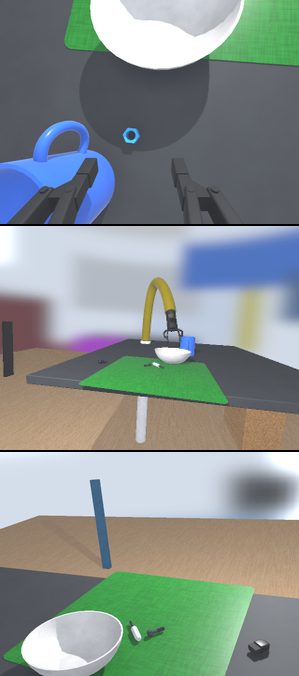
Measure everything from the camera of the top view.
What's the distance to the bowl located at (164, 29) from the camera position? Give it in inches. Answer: Along the camera's viewing axis, the bowl located at (164, 29) is 9.0 in out.
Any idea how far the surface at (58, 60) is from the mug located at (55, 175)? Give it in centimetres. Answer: In the real scene, the surface at (58, 60) and the mug located at (55, 175) are separated by 19.8 cm, point to point.
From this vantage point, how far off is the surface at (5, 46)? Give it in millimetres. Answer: Looking through the camera, the surface at (5, 46) is about 266 mm away.
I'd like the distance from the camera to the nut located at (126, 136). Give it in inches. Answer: The nut located at (126, 136) appears at a camera distance of 8.3 in.
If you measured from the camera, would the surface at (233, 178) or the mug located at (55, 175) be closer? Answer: Between the surface at (233, 178) and the mug located at (55, 175), the one closer to the camera is the mug located at (55, 175).
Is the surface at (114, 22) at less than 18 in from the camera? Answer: Yes.
